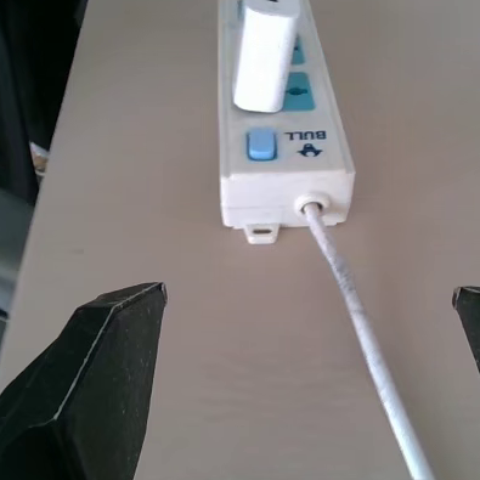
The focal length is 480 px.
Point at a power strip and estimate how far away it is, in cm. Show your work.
Pixel: (284, 161)
Opposite edges: (219, 118), (339, 116)
Apparent size = sqrt((339 - 219)**2 + (118 - 116)**2) = 120 px
Actual size ~ 5.7 cm
Distance from the camera = focal length * actual size / apparent size = 480 * 5.7 / 120 = 22.8 cm
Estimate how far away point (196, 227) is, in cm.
23.5
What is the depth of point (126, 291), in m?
0.096
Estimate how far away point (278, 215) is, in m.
0.217
